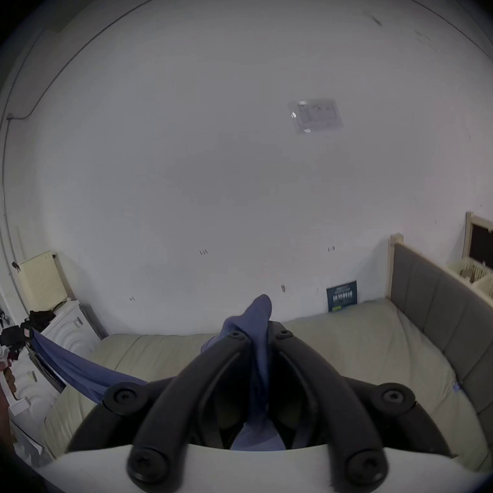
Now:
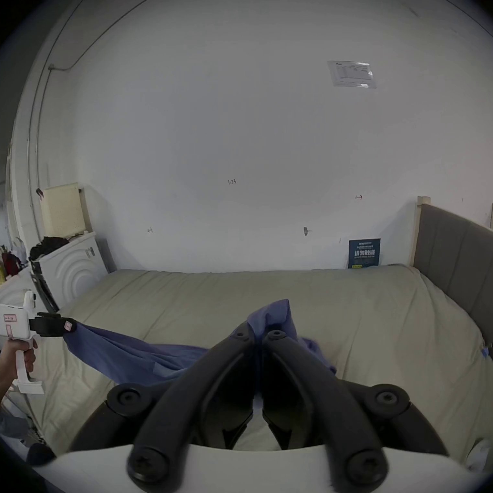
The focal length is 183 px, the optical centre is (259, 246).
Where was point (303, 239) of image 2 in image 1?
[281, 295]
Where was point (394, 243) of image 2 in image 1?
[371, 282]
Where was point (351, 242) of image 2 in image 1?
[328, 290]
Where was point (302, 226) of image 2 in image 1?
[279, 284]
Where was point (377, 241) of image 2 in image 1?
[353, 283]
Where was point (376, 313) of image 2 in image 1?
[356, 364]
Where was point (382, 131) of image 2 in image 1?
[351, 176]
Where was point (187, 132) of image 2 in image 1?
[150, 202]
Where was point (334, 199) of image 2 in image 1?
[307, 255]
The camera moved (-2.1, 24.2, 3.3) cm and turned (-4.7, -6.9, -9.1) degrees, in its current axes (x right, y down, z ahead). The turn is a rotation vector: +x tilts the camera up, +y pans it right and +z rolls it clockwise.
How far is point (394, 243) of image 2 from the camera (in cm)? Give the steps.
Same point in image 1: (371, 282)
Lens distortion: too large to triangulate
Depth by eye ≈ 79.8 cm
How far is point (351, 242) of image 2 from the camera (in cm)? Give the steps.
Same point in image 1: (328, 290)
Lens distortion: too large to triangulate
Depth by eye ≈ 85.4 cm
